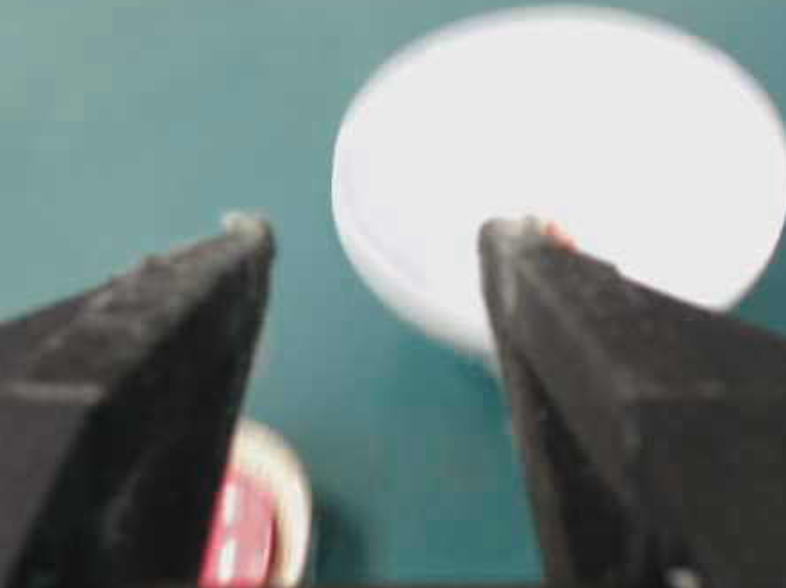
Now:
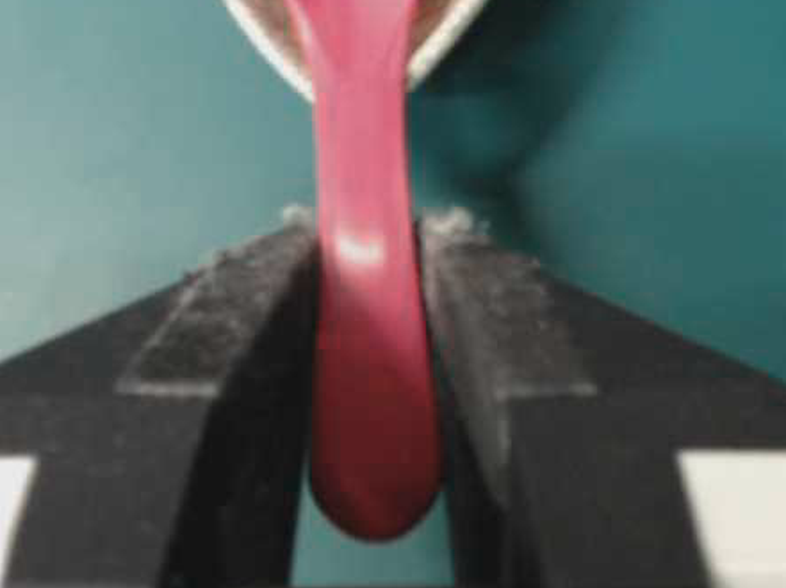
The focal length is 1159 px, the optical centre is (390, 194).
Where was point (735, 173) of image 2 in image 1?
out of view
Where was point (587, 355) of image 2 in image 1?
on the gripper
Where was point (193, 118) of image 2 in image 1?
out of view
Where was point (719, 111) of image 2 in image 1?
out of view
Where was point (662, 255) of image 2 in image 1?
out of view
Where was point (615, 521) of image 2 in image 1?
on the gripper
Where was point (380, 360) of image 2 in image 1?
out of view
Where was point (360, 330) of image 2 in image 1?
out of view
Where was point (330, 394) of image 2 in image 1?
out of view
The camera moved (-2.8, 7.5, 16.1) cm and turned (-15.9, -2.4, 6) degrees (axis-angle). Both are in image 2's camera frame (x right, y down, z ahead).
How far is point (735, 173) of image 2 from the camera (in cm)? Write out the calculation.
In image 1: out of view, so can't triangulate
Depth by eye ≈ 19.8 cm
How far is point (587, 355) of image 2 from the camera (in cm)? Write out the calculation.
In image 1: it moves with the camera, so can't triangulate
Depth by eye ≈ 9.4 cm
